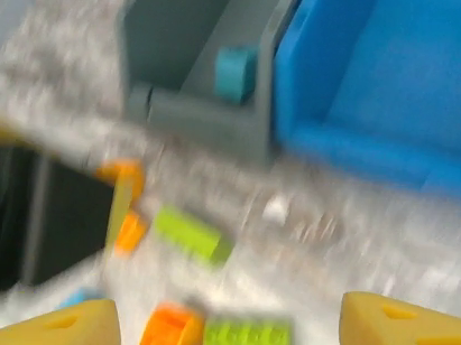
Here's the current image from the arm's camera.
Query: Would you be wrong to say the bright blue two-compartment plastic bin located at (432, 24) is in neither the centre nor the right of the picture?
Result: yes
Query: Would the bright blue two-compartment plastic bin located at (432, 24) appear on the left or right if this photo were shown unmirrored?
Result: right
